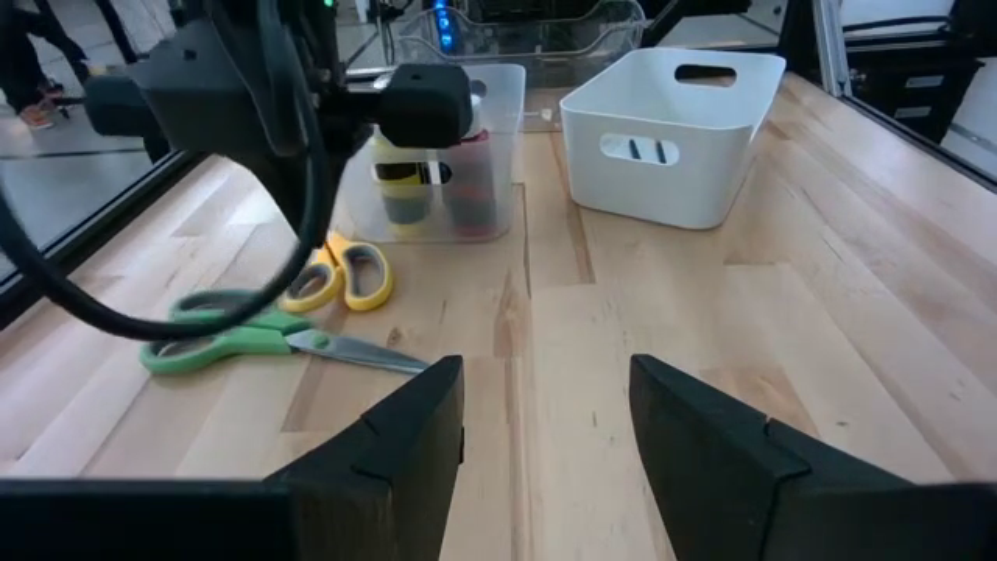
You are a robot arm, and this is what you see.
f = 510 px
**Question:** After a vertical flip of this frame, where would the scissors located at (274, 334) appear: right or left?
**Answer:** left

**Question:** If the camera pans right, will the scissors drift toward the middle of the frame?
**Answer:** no

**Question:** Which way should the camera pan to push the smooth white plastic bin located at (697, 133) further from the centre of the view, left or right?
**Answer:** left

